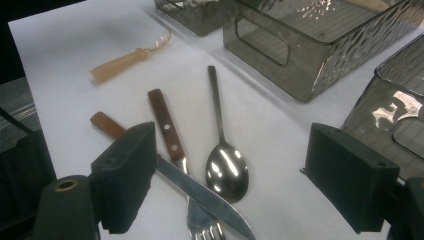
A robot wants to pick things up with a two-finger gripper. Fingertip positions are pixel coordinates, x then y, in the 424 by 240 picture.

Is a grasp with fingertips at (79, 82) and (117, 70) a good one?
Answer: No

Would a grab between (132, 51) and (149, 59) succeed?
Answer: Yes

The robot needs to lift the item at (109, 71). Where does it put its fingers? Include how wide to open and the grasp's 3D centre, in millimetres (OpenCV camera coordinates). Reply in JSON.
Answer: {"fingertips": [[131, 46], [150, 64]], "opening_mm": 59, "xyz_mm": [-103, -94, 314]}

